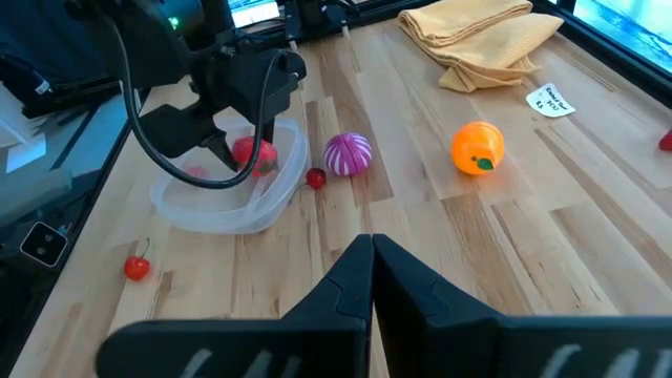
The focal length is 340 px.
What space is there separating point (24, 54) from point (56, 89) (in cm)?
7.6

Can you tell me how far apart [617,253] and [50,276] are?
1.898 ft

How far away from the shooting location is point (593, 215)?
0.31 m

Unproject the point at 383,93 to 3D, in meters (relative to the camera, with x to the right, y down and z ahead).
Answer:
(0.063, -0.144, 0.513)

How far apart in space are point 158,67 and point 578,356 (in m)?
0.28

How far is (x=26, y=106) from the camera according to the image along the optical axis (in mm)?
690

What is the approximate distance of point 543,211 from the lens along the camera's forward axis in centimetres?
32.8

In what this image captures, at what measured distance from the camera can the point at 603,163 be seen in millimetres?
351

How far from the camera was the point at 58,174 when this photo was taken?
55.2 cm

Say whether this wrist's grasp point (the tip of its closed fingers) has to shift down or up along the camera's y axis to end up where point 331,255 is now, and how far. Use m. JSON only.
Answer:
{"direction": "down", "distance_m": 0.047}

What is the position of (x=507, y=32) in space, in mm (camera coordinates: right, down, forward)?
(252, -241, 517)

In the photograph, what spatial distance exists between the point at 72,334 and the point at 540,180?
499 mm

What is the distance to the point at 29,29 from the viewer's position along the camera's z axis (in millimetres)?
708

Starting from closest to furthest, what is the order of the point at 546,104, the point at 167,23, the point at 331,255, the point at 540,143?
the point at 167,23, the point at 331,255, the point at 540,143, the point at 546,104

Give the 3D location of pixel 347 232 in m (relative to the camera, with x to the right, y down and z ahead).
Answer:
(0.005, 0.044, 0.356)

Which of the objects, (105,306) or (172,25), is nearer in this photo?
(172,25)

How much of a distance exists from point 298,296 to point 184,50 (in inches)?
8.79

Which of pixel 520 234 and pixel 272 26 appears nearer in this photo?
pixel 520 234

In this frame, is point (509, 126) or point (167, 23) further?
point (509, 126)

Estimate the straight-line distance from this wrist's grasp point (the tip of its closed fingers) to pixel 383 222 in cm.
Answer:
24.9

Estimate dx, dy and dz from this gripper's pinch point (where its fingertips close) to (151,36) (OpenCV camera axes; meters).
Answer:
(-0.140, -0.123, 0.121)

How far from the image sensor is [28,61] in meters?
0.68

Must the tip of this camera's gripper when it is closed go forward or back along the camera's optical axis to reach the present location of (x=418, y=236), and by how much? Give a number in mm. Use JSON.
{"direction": "forward", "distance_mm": 226}

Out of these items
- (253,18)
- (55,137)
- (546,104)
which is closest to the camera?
(546,104)

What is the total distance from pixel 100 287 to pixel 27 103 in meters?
0.57

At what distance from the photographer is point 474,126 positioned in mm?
358

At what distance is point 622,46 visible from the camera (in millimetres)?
455
